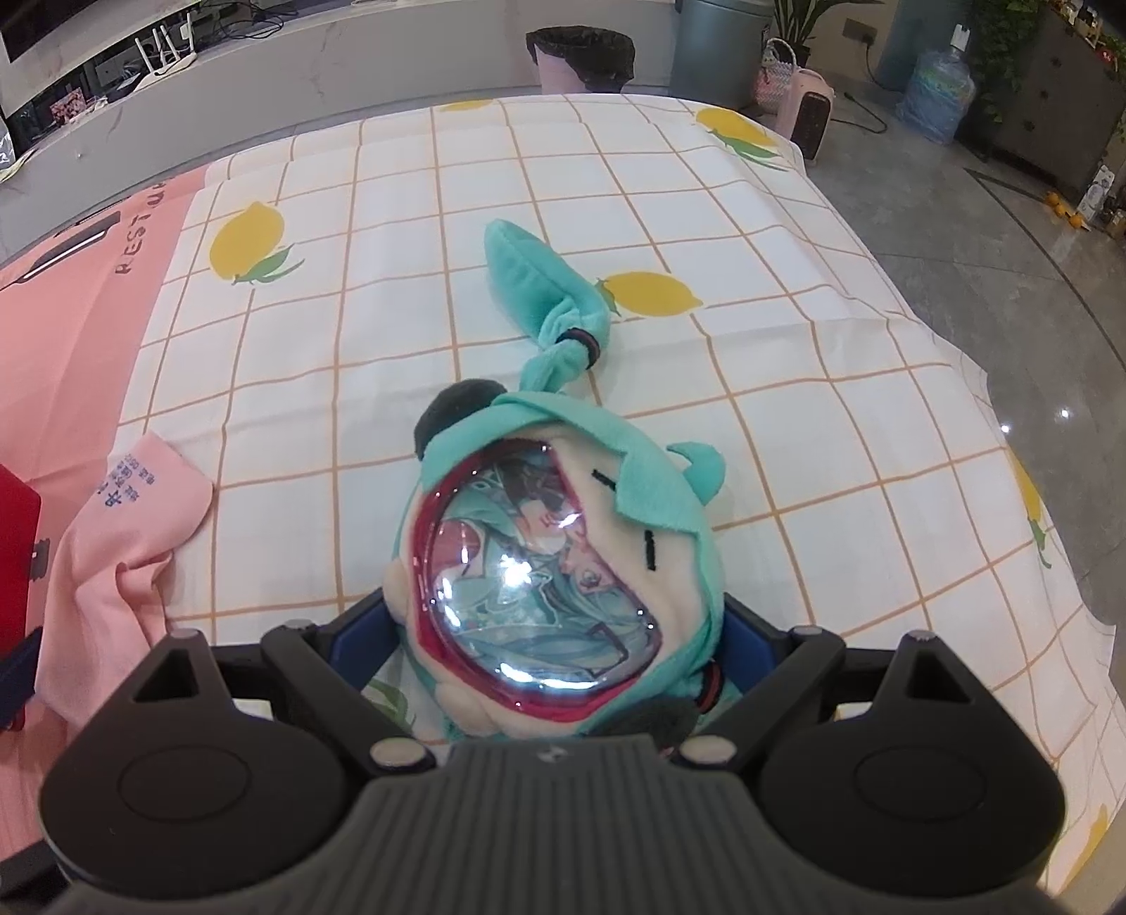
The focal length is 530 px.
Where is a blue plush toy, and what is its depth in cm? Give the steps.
Pixel: (553, 585)
Edges: (421, 464), (707, 524)
Apparent size = √((707 - 421)² + (524 - 464)²) = 292 px
Physical size ≈ 6.4 cm
Depth = focal length · physical size / apparent size = 530 · 6.4 / 292 = 11.6 cm
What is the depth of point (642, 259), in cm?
22.5
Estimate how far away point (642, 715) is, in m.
0.100
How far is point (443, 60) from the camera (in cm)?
106.5
